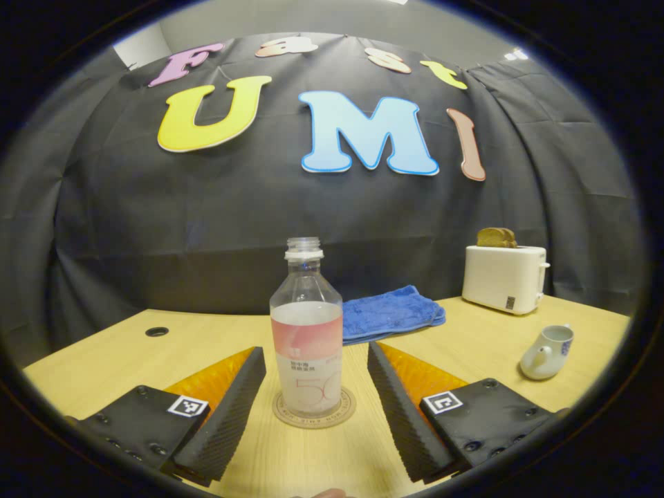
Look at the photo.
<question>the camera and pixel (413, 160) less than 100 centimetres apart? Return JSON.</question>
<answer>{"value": true}</answer>
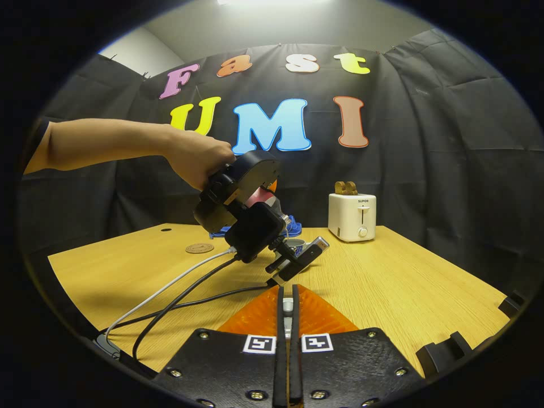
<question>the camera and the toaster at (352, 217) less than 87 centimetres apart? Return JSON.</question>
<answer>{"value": true}</answer>
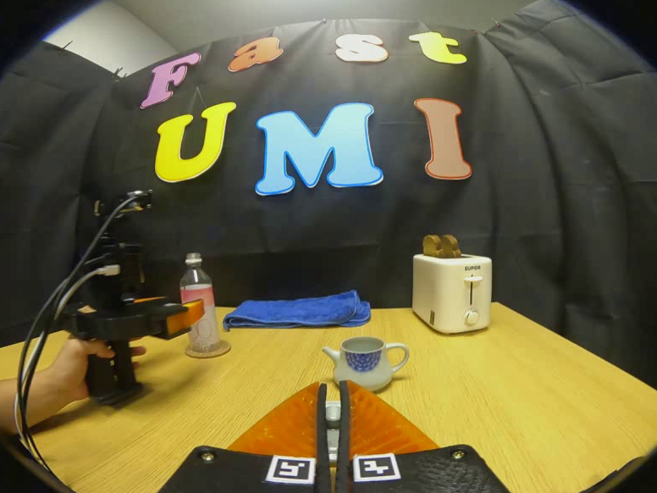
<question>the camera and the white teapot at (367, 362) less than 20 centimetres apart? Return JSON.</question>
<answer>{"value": false}</answer>
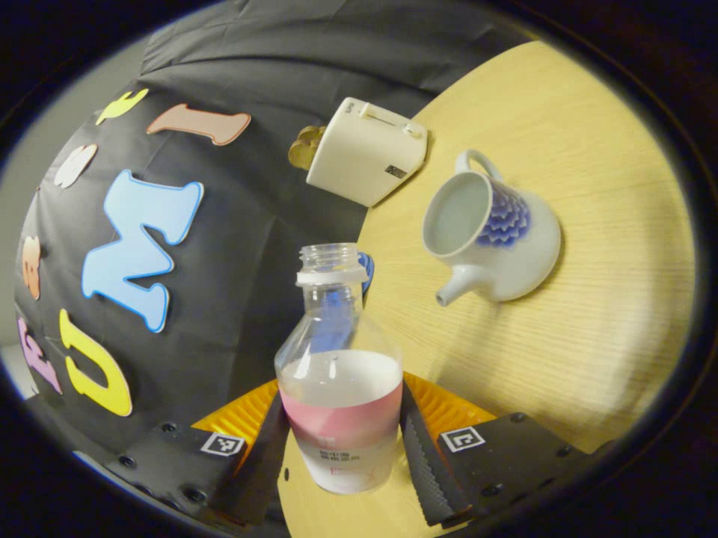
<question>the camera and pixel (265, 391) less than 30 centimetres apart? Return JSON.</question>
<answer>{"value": true}</answer>
